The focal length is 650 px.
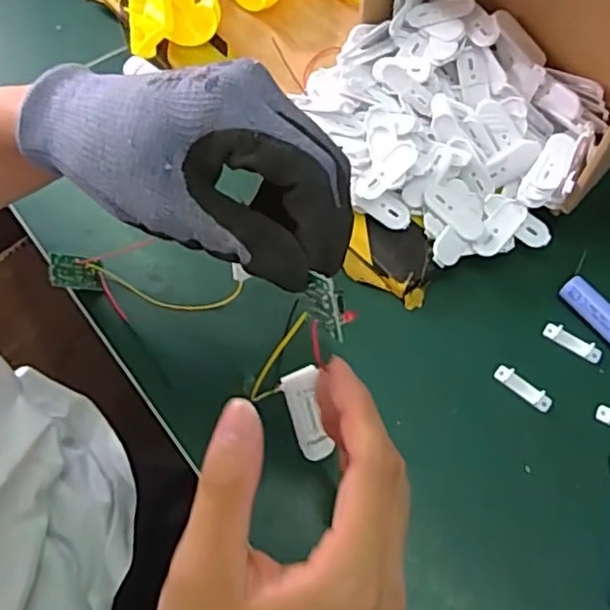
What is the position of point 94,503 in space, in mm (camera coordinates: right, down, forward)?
(-137, 128, 451)

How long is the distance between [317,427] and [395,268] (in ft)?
0.39

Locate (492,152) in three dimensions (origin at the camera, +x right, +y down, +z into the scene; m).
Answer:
(0.133, -0.108, 0.445)

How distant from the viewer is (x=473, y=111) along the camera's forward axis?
0.44 meters

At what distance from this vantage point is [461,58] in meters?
0.45

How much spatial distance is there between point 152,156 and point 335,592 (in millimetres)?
167

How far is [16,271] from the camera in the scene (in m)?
0.71

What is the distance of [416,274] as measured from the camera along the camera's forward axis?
426 millimetres

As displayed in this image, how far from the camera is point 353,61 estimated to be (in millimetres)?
484

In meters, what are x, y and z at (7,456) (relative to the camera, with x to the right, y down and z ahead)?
(-0.179, 0.090, 0.418)

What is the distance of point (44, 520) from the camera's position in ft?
1.44

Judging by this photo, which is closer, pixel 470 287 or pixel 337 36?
pixel 470 287

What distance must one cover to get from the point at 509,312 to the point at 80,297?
28.1 centimetres

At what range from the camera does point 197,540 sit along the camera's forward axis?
236 millimetres

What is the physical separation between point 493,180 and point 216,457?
0.29 meters

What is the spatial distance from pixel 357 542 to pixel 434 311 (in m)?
0.22

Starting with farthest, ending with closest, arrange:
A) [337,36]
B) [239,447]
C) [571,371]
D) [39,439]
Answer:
[337,36], [39,439], [571,371], [239,447]

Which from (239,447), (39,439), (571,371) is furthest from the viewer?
(39,439)

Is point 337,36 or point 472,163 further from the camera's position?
point 337,36

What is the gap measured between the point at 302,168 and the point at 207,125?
3.8 cm

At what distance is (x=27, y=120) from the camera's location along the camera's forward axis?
0.902 feet

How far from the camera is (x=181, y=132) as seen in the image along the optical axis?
241 millimetres
